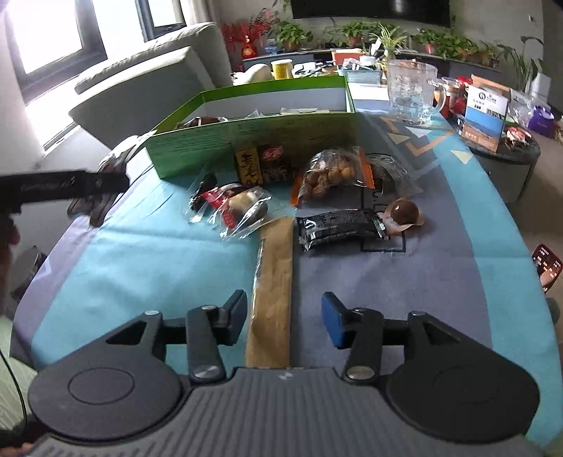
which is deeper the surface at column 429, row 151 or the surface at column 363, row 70 the surface at column 363, row 70
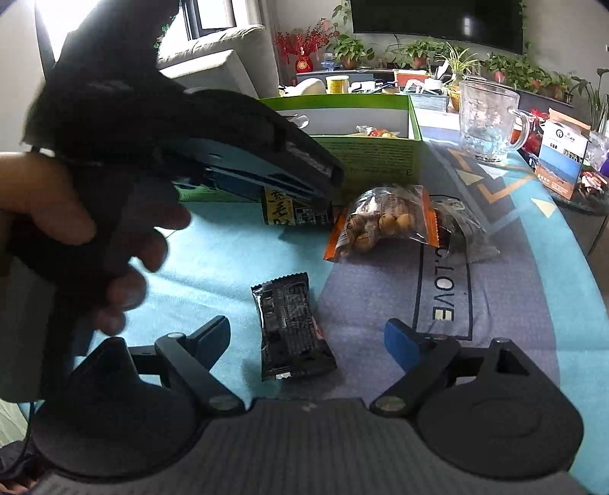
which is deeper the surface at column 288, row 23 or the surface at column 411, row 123 the surface at column 288, row 23
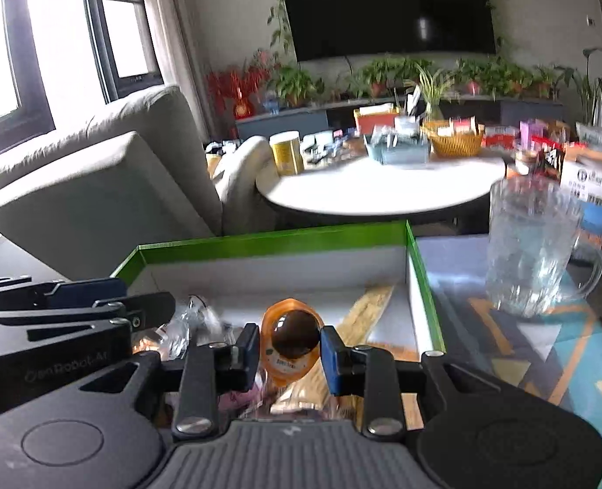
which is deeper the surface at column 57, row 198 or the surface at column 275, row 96 the surface at column 275, row 96
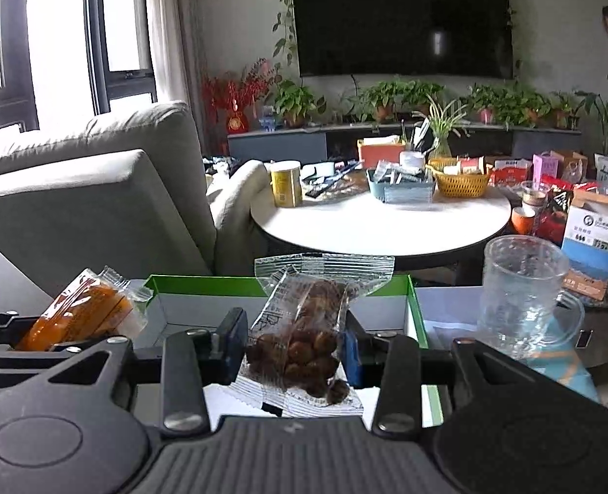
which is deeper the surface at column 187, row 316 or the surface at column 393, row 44 the surface at column 393, row 44
